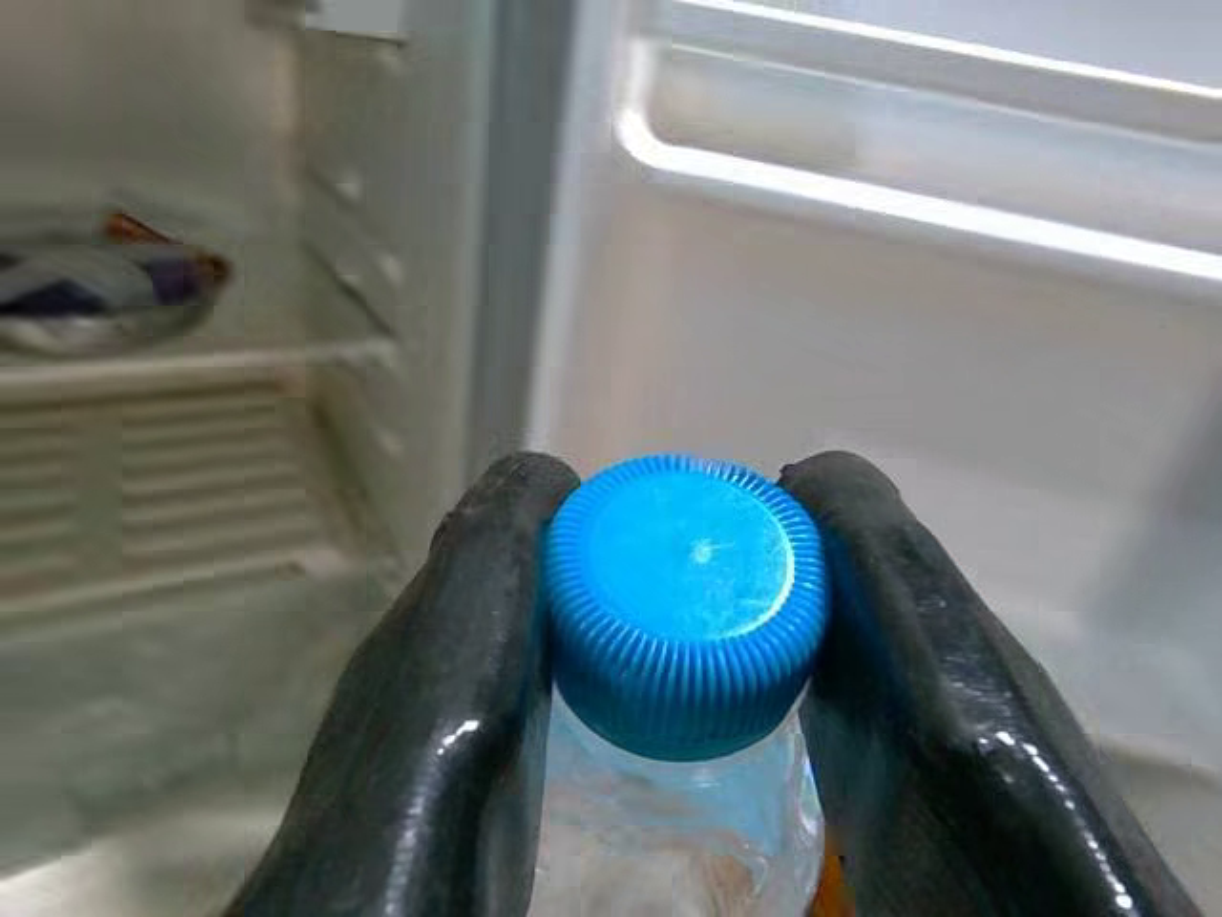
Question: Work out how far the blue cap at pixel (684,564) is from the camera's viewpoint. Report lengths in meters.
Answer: ~0.077 m

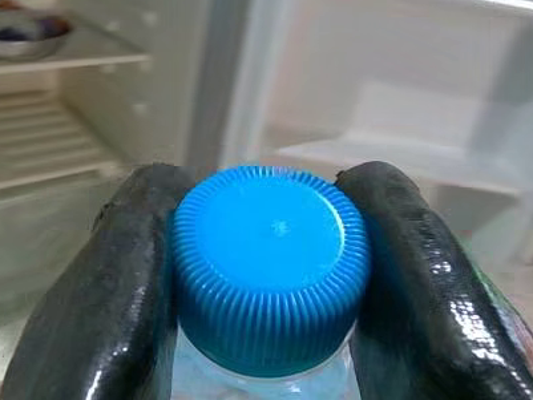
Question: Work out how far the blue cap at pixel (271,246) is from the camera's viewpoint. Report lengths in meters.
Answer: ~0.075 m

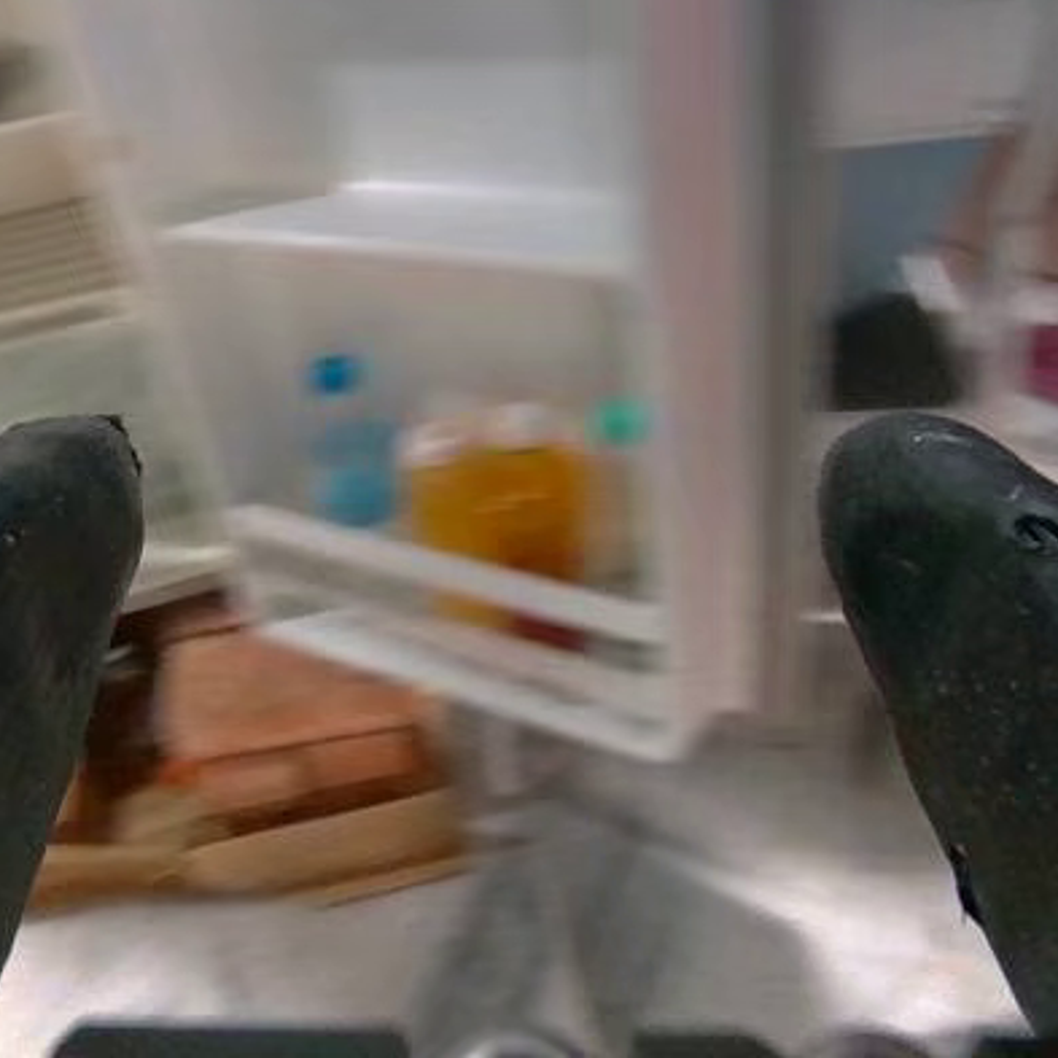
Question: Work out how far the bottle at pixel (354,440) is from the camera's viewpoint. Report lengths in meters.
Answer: ~0.737 m

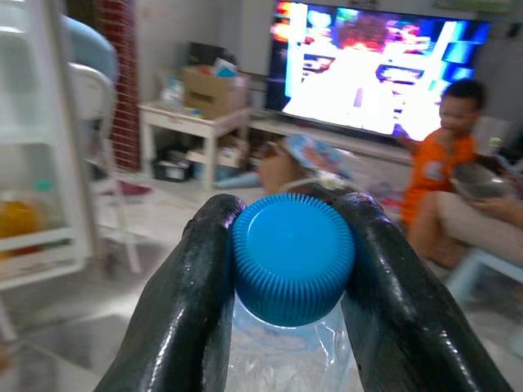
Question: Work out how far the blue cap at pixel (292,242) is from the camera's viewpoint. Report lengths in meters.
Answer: ~0.074 m

